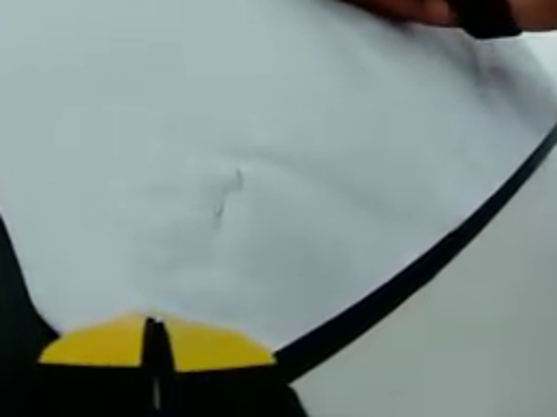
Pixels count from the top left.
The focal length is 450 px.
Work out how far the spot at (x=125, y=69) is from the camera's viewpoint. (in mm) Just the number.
175

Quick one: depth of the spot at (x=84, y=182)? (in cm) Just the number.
14.2

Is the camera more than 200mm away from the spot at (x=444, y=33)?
Yes.

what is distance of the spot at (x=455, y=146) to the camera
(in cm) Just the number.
21.4

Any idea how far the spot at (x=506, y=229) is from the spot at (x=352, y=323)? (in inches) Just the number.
4.3

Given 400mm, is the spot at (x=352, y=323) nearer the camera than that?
Yes.

